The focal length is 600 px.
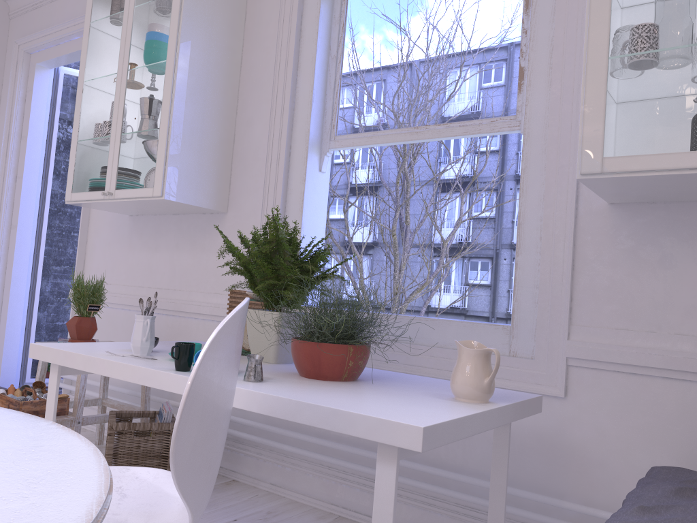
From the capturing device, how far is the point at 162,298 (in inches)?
127

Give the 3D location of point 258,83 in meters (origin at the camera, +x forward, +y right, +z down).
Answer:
(2.99, -0.44, -0.88)

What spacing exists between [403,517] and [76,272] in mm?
2506

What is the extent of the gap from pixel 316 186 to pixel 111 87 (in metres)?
1.17

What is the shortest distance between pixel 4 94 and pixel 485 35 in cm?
382

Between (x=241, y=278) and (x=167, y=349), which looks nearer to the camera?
(x=167, y=349)

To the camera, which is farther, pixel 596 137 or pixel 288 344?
pixel 288 344

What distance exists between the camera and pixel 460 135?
247cm

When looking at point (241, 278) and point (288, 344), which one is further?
point (241, 278)

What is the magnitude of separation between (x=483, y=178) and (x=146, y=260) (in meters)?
3.57

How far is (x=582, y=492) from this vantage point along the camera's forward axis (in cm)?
194

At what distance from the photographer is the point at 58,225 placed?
15.0 feet

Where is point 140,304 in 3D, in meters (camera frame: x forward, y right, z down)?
(2.01, -0.69, 0.14)

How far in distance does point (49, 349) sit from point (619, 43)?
1957 millimetres

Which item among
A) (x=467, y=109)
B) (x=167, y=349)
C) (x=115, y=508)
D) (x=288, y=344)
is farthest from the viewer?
(x=467, y=109)

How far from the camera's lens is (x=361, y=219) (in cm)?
665

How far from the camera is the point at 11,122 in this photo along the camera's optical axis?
4.42 m

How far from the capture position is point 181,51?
9.09 feet

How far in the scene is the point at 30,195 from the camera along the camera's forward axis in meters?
4.43

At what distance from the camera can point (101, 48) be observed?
123 inches

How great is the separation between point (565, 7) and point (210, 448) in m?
1.93

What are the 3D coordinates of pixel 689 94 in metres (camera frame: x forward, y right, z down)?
(1.52, 0.86, -0.42)

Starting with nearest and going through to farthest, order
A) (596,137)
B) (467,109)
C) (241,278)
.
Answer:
(596,137) → (467,109) → (241,278)
